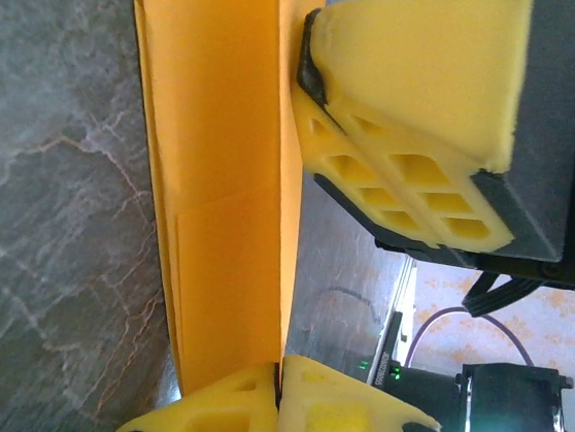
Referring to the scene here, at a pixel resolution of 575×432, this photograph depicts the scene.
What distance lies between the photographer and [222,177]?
0.076 metres

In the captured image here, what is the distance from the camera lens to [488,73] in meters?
0.068

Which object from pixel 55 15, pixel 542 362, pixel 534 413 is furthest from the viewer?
pixel 542 362

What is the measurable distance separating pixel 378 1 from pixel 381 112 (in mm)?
19

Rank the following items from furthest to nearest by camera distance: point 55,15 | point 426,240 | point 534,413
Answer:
point 534,413 > point 426,240 > point 55,15

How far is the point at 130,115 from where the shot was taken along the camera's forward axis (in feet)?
0.223

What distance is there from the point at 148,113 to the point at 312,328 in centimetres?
12.9

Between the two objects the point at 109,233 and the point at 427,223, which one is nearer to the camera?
the point at 109,233

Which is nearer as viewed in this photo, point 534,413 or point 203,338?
point 203,338

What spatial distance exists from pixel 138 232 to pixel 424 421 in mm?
57

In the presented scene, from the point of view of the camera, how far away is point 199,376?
0.279ft

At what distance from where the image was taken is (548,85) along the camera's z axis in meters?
0.077

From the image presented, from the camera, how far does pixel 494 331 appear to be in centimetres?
66.8

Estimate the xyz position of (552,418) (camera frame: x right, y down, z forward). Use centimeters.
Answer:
(20.6, 15.7, 31.0)

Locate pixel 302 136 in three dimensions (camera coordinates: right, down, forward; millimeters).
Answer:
(3, -17, 89)

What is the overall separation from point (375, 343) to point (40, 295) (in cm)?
33.3

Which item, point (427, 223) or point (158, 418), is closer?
point (158, 418)

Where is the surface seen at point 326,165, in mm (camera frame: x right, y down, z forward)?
(9, -12, 96)

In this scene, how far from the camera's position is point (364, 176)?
9.4 centimetres

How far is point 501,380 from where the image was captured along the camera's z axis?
341mm

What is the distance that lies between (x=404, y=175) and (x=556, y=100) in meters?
0.032

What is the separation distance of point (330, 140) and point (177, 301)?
0.045 m

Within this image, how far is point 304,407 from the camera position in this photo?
0.223ft
